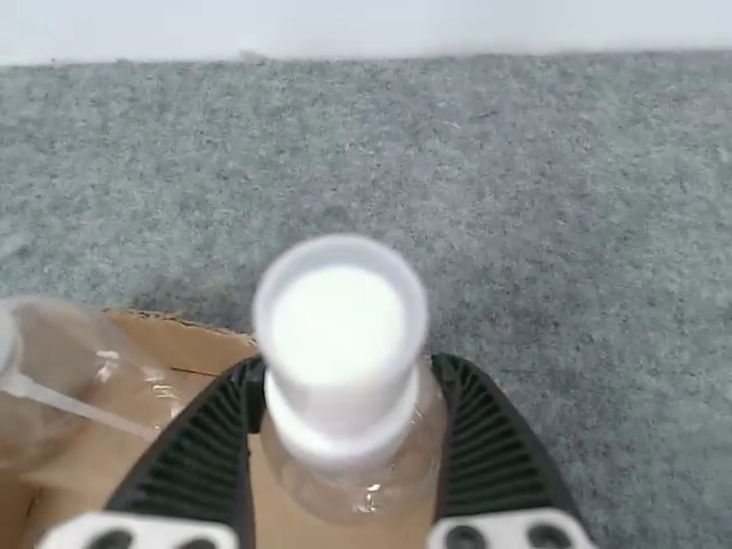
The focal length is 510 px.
Say the depth of the spot at pixel (486, 430).

approx. 101 millimeters

What's the distance from my viewpoint to the spot at pixel (135, 203)?

approx. 257 millimeters

Measured from the camera, is the spot at pixel (287, 523) farther than the spot at pixel (527, 239)?

no

I want to know how far the spot at pixel (638, 122) is from the camera.

approx. 282 millimeters

the depth at the spot at pixel (496, 223)?

approx. 252 millimeters

